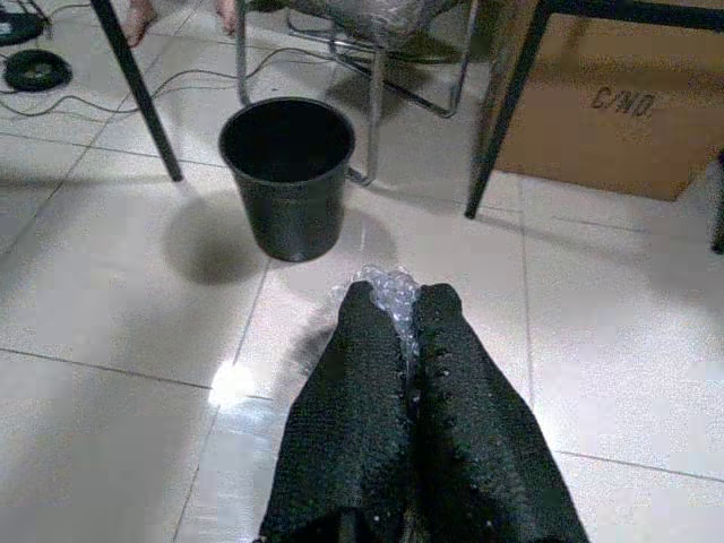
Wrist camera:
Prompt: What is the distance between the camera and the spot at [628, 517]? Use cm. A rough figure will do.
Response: 76 centimeters or so.

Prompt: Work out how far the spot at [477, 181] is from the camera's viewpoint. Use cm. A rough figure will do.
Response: It's 101 centimeters away.

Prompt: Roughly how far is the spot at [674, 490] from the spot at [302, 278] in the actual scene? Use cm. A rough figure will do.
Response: Approximately 78 centimeters.

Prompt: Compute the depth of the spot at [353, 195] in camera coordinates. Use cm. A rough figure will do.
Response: Roughly 112 centimeters.

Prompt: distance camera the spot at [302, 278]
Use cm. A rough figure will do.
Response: Looks like 97 centimeters.

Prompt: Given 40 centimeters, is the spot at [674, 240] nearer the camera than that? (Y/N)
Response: N

